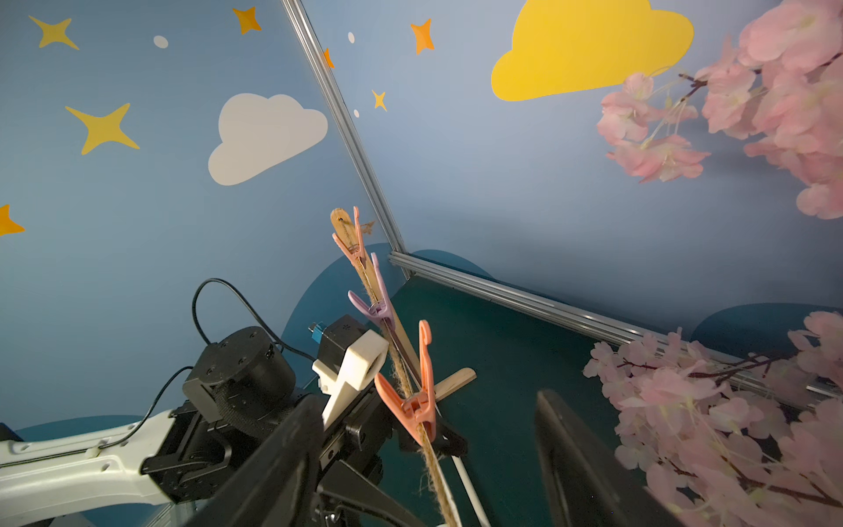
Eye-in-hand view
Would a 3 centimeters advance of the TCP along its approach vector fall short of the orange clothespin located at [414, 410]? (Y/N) Y
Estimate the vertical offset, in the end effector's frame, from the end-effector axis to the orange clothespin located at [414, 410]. down 8.5 centimeters
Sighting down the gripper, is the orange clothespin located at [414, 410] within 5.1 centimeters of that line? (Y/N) N
